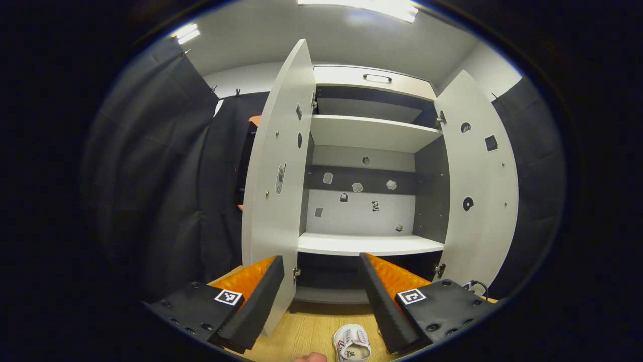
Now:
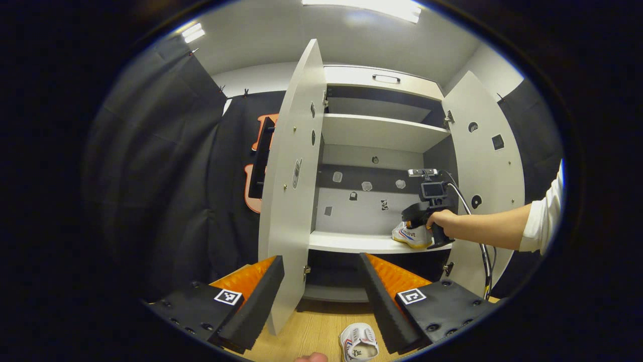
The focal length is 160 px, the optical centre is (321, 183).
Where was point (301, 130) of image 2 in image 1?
[284, 134]
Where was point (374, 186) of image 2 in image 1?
[365, 187]
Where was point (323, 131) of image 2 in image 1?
[312, 132]
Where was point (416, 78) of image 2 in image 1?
[408, 78]
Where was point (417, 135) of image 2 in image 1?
[408, 136]
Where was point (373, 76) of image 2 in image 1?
[365, 76]
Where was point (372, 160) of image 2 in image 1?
[363, 160]
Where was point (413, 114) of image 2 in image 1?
[404, 115]
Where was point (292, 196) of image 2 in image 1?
[276, 201]
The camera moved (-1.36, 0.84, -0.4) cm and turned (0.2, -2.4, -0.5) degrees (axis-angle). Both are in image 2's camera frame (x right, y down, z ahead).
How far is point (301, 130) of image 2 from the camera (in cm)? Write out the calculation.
Same point in image 1: (284, 134)
Lens distortion: too large to triangulate
Estimated depth ≈ 27.0 cm
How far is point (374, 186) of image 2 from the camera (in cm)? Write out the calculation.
Same point in image 1: (365, 187)
Lens distortion: small
Without the rotation = (365, 187) rotated by (-0.2, 2.4, 0.5) degrees = (372, 188)
Shift in x = 372 − 374 = -2 px, too small to triangulate
Estimated depth ≈ 59.8 cm
